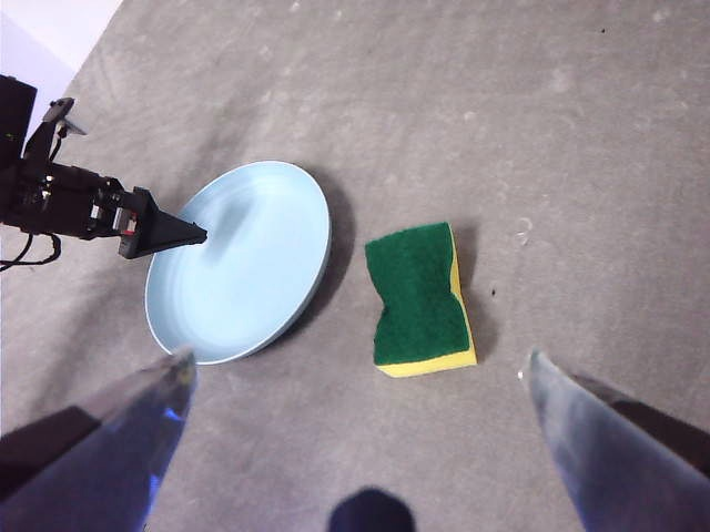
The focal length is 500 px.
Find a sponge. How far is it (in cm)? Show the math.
Location: (419, 296)
Edge pixels: (403, 229), (427, 372)
Apparent size = √((427 − 403)² + (372 − 229)²) = 145 px
True size ≈ 10.5 cm
Depth = focal length × true size / apparent size = 500 × 10.5 / 145 = 36.2 cm
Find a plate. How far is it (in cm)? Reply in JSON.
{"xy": [240, 266], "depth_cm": 47.3}
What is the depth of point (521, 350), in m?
0.332
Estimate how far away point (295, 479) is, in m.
0.366
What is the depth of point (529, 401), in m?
0.122
